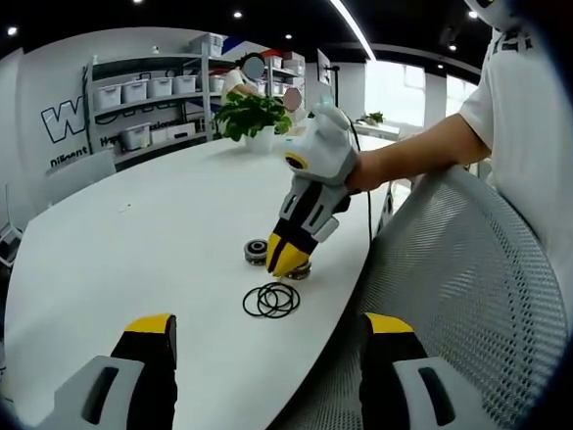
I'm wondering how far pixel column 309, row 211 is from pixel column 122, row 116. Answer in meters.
Approximately 2.807 m
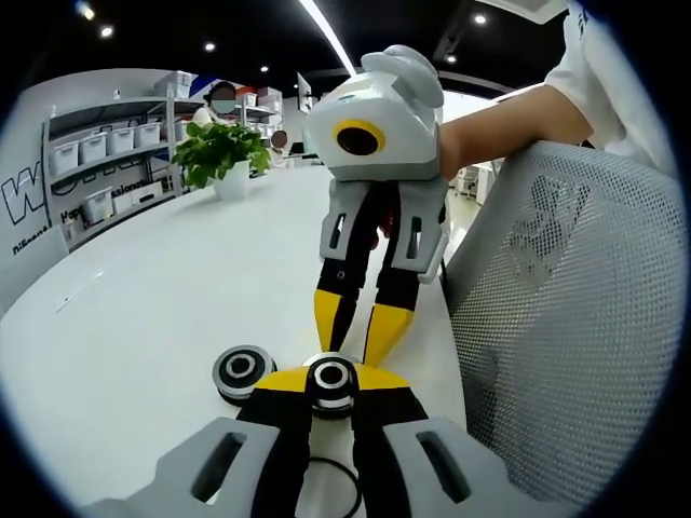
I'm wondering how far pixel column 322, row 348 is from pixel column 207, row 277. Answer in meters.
Approximately 0.193 m
